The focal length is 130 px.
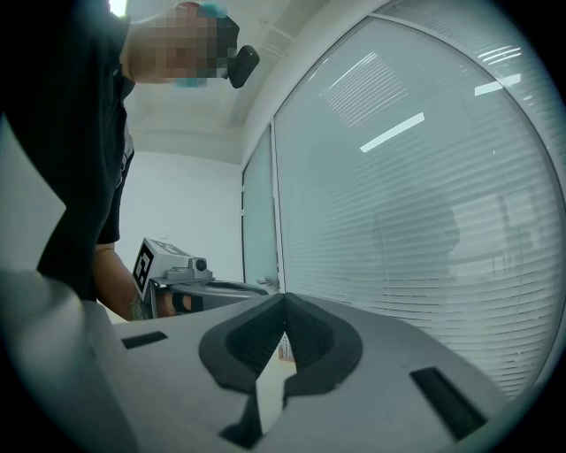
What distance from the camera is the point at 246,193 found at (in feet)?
4.850

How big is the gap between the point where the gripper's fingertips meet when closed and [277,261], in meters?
0.697

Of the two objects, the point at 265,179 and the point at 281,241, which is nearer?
the point at 281,241

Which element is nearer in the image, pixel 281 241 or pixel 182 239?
pixel 281 241

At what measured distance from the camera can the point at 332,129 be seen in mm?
500

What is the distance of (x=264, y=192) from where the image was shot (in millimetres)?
1017

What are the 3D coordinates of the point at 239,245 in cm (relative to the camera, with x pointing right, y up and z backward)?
(-53.6, -24.5, -154.2)

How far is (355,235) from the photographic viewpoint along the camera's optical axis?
422 mm

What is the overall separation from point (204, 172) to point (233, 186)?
15.97 inches

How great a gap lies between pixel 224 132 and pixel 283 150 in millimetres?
1598

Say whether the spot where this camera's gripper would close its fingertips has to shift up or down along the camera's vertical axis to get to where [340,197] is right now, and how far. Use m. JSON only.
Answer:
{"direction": "up", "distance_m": 0.156}

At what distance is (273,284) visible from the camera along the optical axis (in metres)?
0.795

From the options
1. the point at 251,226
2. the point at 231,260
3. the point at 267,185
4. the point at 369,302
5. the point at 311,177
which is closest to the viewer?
the point at 369,302

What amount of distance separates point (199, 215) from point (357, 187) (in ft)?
5.102

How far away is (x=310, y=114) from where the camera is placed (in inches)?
24.45

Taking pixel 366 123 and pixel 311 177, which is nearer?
pixel 366 123

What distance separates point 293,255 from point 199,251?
3.784 feet

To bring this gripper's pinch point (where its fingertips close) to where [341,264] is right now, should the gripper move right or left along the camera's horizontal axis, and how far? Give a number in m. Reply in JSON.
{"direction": "right", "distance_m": 0.218}

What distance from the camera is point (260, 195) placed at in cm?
109.3

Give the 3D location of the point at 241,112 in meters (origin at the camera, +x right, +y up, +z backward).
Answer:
(-0.687, 1.827, -1.747)

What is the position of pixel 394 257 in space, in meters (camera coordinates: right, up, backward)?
(0.311, -0.090, -0.308)

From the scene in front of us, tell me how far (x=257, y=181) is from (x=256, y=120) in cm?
91.6

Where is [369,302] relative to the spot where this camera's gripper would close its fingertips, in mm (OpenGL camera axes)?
(280, -195, -246)

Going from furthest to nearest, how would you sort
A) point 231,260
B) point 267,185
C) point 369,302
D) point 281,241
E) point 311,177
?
point 231,260
point 267,185
point 281,241
point 311,177
point 369,302

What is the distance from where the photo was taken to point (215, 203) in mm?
1501

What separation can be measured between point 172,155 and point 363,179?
6.768ft

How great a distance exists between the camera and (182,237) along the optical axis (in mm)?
1242
